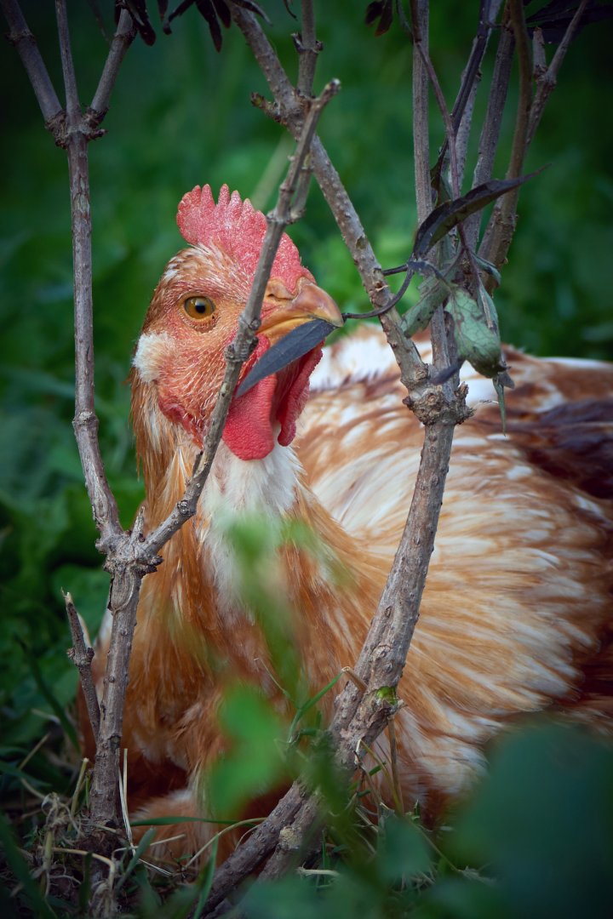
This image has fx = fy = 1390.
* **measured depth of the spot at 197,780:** 54.0 cm
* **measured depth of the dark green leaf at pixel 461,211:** 43.3 cm
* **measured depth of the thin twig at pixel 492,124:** 47.2 cm
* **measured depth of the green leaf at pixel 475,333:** 42.3 cm
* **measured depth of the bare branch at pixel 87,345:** 50.4 cm
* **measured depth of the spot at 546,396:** 73.8 cm
